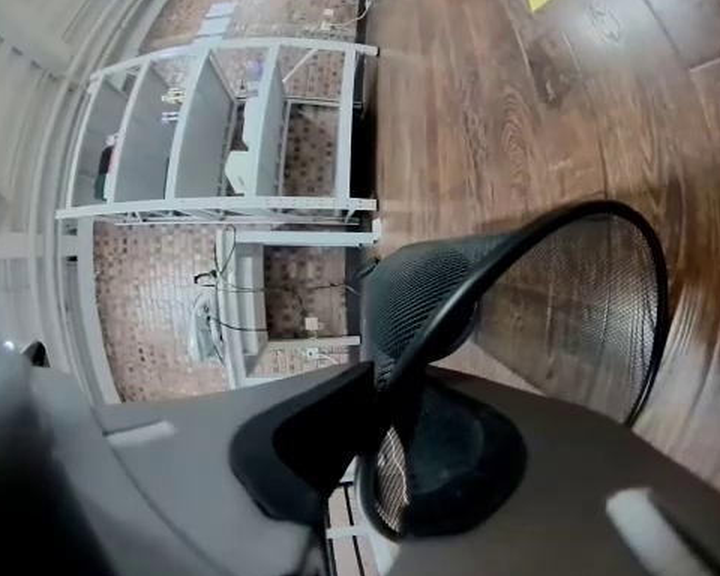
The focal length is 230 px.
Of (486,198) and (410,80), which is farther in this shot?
(410,80)

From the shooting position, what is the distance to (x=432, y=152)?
428 millimetres

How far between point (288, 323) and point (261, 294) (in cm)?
37.2

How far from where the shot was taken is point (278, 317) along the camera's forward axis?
5.199 feet

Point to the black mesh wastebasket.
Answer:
(570, 312)

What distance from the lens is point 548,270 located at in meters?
0.190

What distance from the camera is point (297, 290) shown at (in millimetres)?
1567

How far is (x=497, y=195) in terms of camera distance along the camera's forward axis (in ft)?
0.859

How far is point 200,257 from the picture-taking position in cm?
145.9

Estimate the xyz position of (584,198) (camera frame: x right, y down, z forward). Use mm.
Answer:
(206, -77, 140)

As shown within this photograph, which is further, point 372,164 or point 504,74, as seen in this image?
point 372,164

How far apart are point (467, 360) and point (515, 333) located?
133mm

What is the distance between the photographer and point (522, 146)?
19.9 centimetres

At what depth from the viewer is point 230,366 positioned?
40.63 inches

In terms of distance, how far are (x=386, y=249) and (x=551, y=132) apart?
71.1cm

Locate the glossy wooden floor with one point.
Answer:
(630, 72)

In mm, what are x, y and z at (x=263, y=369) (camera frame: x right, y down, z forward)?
(-720, 613, 1638)

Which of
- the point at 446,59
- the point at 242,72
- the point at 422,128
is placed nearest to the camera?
the point at 446,59

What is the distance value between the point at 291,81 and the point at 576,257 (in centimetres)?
194.3
